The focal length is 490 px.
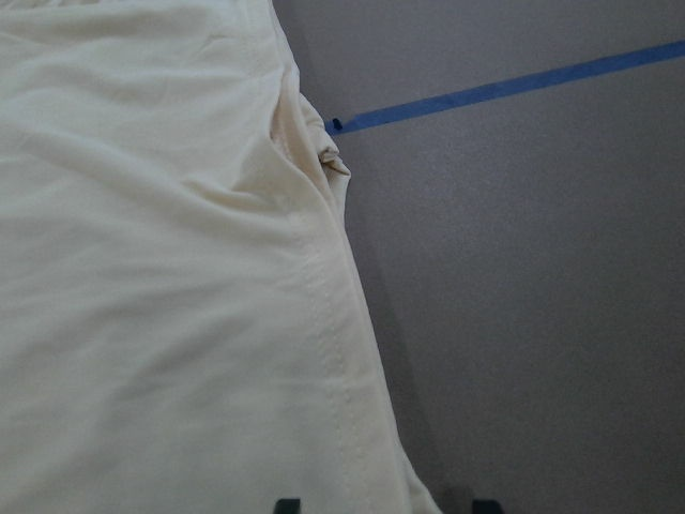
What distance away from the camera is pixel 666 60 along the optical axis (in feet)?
0.788

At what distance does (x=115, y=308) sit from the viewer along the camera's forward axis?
205 millimetres

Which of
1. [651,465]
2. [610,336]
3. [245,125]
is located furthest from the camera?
[245,125]

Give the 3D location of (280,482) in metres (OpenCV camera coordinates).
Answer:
(-0.021, 0.075, 0.164)

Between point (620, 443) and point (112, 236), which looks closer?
point (620, 443)

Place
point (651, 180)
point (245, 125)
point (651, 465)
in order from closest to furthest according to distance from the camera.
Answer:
1. point (651, 465)
2. point (651, 180)
3. point (245, 125)

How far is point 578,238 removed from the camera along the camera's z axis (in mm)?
200

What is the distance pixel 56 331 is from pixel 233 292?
76 millimetres

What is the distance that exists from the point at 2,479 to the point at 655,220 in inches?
10.41

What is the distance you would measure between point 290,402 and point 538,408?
0.086 metres

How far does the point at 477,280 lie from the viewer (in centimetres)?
19.6

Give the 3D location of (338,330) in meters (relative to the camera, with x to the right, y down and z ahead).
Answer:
(-0.002, 0.028, 0.187)

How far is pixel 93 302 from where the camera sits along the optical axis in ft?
0.684

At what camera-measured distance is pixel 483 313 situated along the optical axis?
18.9 cm

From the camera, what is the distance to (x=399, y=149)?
0.766ft

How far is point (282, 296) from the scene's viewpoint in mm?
197

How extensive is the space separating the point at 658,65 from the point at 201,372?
0.252 m

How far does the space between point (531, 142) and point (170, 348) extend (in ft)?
0.586

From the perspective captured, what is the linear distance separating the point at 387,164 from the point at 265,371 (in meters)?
0.109

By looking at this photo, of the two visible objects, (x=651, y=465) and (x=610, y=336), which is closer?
(x=651, y=465)

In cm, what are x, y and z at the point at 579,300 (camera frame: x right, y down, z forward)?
(8.9, 1.7, 18.7)

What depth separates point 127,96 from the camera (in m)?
0.265

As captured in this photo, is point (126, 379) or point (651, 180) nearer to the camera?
point (126, 379)
